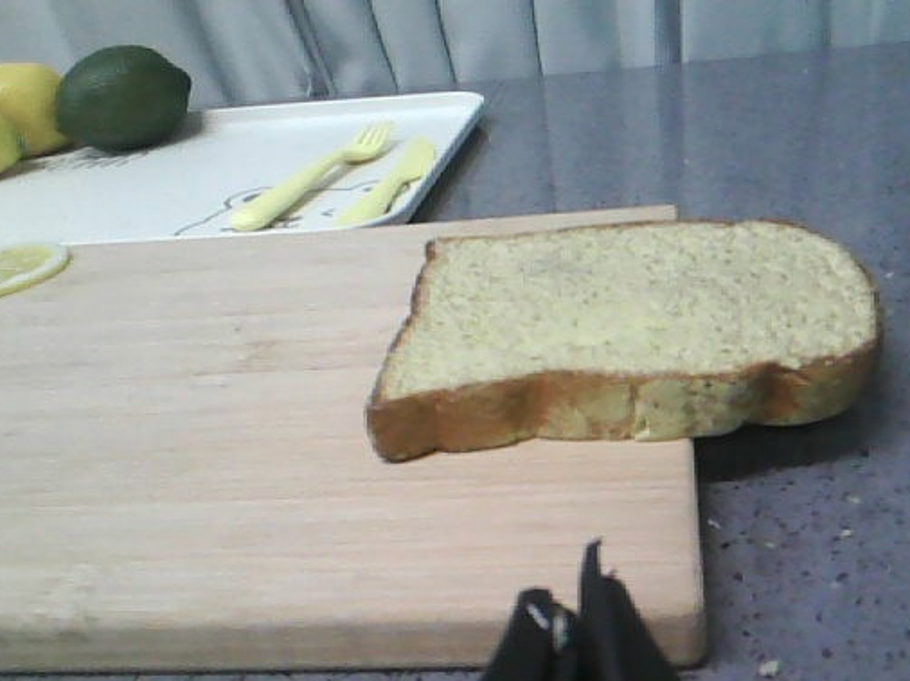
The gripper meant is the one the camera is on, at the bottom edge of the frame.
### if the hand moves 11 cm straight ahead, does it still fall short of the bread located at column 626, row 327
Yes.

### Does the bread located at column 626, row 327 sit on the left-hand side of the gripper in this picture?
No.

